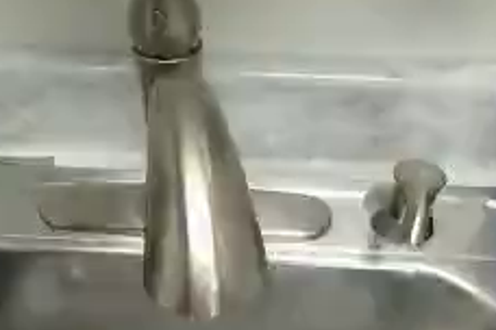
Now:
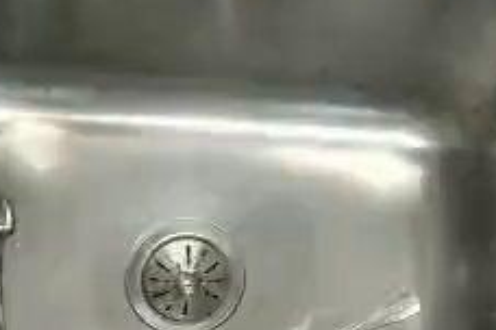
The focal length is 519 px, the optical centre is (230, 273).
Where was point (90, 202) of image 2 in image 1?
out of view
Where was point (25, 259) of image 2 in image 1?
out of view
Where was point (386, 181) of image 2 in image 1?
out of view
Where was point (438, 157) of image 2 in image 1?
out of view
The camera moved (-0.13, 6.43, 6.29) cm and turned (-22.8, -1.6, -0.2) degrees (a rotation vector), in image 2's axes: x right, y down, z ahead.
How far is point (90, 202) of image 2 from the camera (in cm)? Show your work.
Match in image 1: out of view, so can't triangulate
Estimated depth ≈ 50.5 cm
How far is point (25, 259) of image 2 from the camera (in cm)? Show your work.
Match in image 1: out of view, so can't triangulate
Estimated depth ≈ 49.2 cm
